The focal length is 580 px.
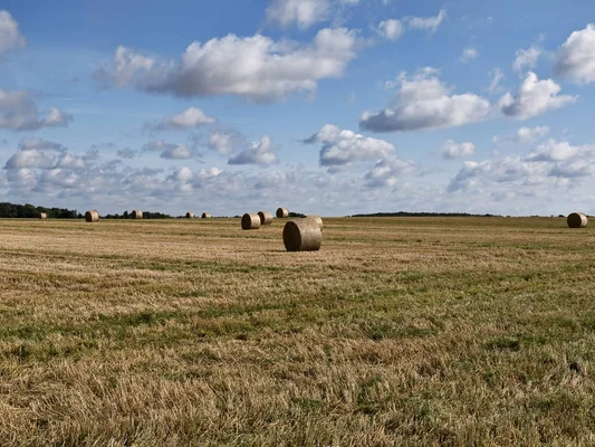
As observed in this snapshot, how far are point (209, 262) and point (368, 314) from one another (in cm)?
1062

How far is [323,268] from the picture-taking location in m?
18.3

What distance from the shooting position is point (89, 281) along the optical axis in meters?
15.1

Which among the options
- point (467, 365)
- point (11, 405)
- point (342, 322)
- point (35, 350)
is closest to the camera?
point (11, 405)

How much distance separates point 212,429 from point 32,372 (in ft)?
10.00

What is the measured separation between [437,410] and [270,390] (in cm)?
164

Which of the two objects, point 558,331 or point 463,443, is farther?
point 558,331

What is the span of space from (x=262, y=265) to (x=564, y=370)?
13362mm

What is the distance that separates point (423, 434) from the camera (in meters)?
4.67

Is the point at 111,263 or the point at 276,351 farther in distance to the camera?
the point at 111,263

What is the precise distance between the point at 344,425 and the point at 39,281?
41.0 ft

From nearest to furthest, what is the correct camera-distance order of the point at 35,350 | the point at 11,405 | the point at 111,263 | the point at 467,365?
1. the point at 11,405
2. the point at 467,365
3. the point at 35,350
4. the point at 111,263

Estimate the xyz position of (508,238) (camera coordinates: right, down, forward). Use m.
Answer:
(13.91, 1.00, 37.89)

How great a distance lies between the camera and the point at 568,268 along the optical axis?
18345 mm

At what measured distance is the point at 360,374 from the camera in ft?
20.6

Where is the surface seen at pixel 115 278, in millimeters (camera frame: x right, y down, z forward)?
(-4857, 1477, 15484)

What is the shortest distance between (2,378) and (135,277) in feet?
30.1

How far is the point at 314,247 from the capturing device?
90.5 feet

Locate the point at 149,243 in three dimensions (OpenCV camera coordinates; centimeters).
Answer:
(-813, 107, 3173)

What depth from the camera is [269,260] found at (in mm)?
20795

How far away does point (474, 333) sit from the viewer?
27.8 ft

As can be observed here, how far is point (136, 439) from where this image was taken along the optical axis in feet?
14.8

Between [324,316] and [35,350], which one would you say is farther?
[324,316]
